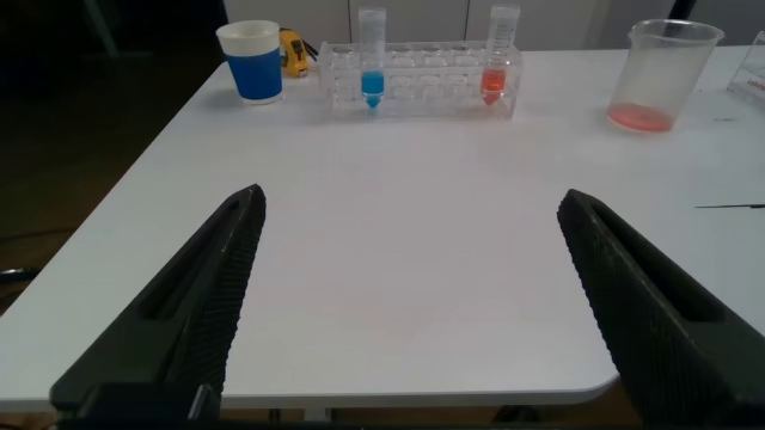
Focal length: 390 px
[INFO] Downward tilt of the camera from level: 41°
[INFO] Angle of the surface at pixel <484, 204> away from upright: 90°
